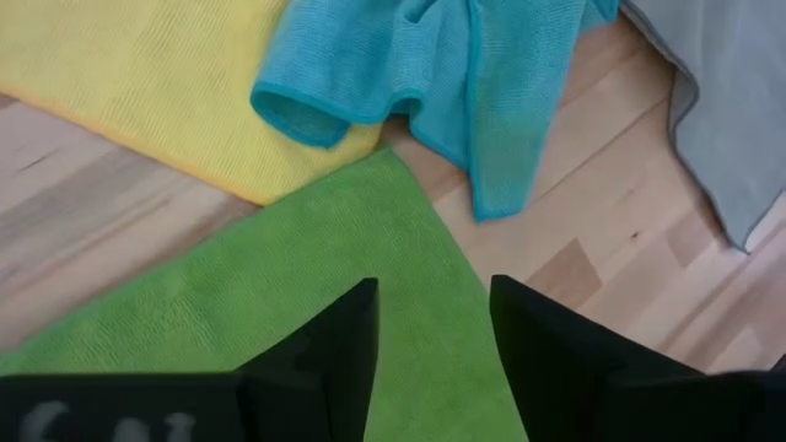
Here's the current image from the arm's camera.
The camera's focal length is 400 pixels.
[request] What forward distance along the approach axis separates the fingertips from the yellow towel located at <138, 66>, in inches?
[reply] 5.5 in more.
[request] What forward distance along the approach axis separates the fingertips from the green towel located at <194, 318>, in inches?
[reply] 3.8 in more.
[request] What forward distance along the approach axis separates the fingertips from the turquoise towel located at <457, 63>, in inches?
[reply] 6.8 in more.
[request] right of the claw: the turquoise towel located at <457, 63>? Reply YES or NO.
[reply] YES
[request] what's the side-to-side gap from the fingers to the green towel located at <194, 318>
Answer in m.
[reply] It comes to 0.126 m left.
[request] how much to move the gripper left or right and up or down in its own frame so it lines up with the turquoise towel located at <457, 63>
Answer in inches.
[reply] Move 1.1 in right and 2.6 in up.
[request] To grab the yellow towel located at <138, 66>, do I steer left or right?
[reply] Hmm, left.
